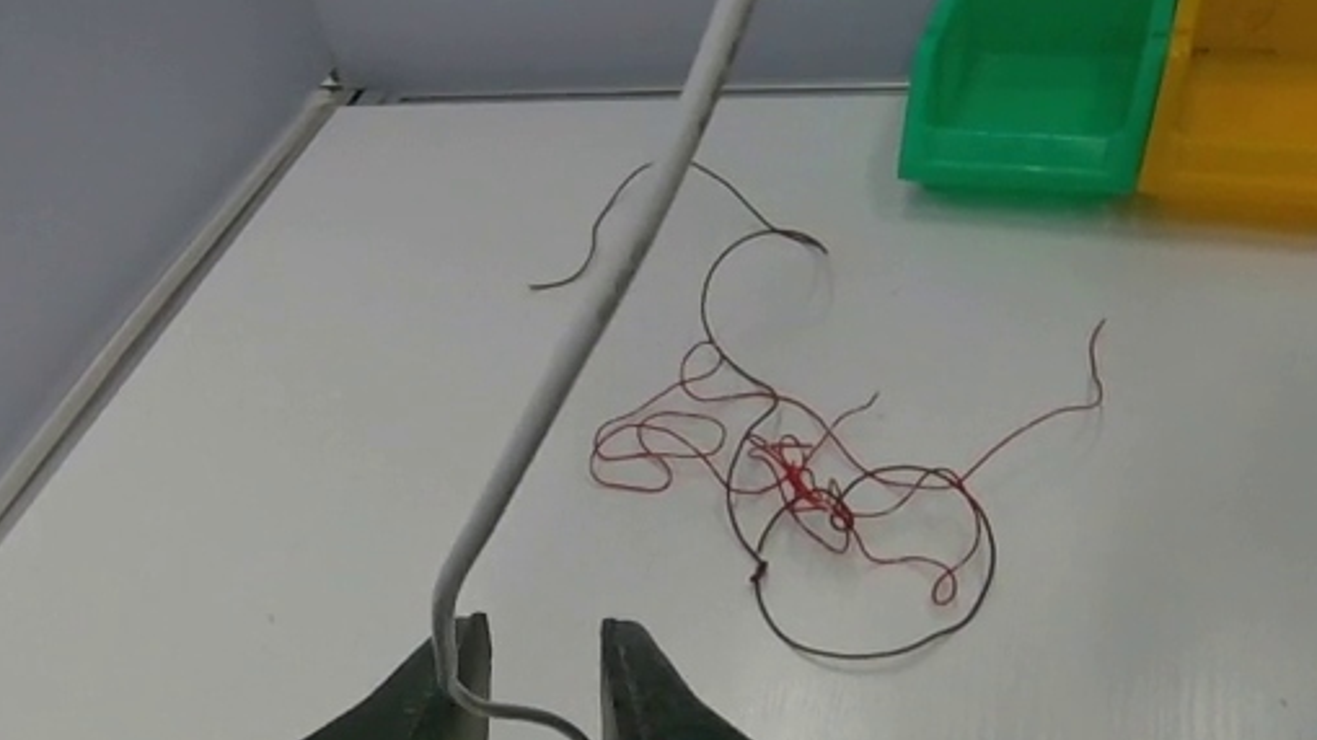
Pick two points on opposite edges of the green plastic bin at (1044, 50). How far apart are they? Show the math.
Actual size ≈ 11.9 cm
Opposite edges: (928, 33), (1160, 74)
Size in pixels = √((1160 − 928)² + (74 − 33)²) = 236 px
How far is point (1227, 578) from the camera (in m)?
0.405
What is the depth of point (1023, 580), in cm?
42.3
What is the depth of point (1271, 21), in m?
0.581
